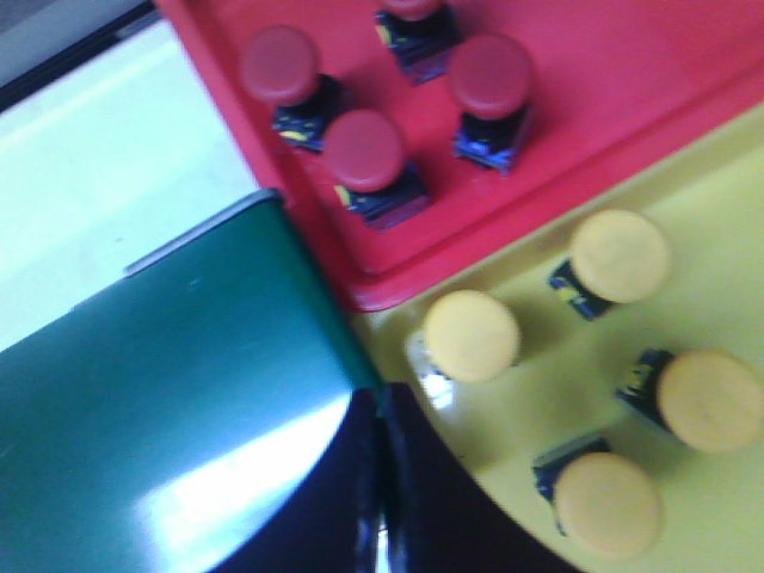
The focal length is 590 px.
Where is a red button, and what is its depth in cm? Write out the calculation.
Location: (492, 66)
Opposite edges: (490, 36), (490, 119)
Span in the image = 119 - 36 = 83 px
Physical span ≈ 3.6 cm
Distance from the camera = focal length · physical span / span in the image = 590 · 3.6 / 83 = 25.6 cm
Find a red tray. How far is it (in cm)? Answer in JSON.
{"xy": [640, 76], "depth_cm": 32.0}
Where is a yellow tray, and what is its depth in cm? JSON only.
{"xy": [704, 193], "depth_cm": 30.7}
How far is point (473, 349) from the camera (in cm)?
23.6
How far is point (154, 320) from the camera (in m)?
0.268
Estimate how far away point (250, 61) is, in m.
0.274
